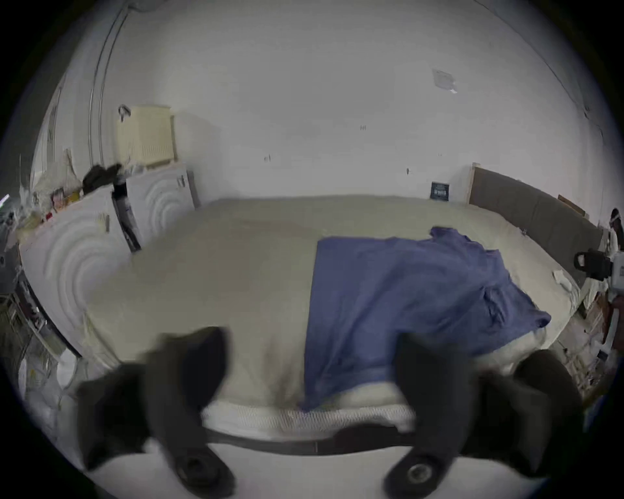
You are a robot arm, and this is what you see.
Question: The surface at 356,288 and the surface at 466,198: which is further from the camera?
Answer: surface at 466,198

